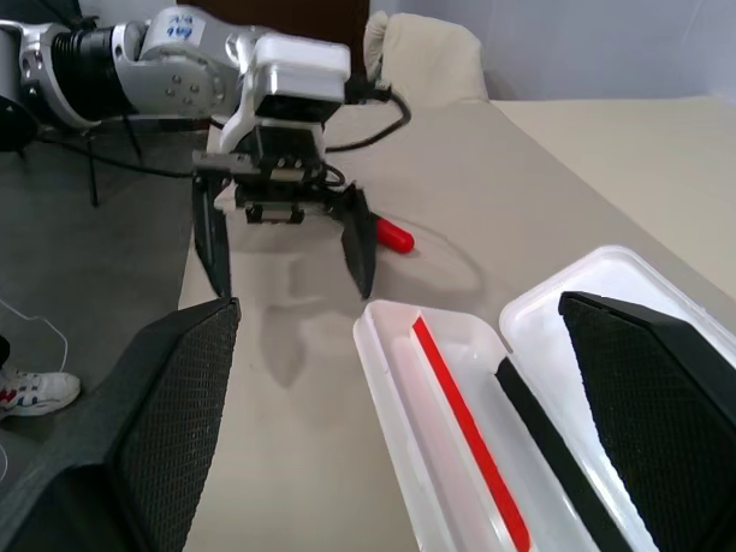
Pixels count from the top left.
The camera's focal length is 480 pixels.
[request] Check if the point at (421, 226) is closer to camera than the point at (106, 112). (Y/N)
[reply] N
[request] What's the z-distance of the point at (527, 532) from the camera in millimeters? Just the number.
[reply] 201
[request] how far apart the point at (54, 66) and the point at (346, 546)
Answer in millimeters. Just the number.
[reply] 326
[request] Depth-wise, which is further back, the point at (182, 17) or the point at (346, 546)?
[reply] point at (182, 17)
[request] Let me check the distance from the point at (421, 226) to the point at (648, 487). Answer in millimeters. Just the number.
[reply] 340
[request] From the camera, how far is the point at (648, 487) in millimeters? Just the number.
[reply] 72
